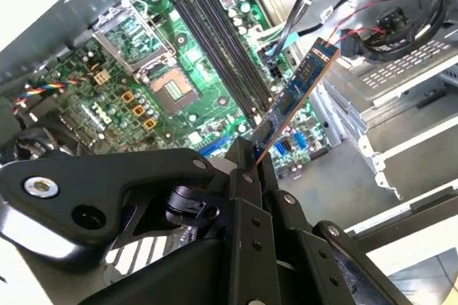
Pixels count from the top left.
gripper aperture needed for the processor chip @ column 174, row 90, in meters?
0.041 meters
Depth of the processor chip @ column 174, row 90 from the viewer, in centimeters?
34.7 centimeters
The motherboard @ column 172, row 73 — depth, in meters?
0.336 meters
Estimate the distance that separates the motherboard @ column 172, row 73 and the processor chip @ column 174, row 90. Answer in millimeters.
19 millimeters
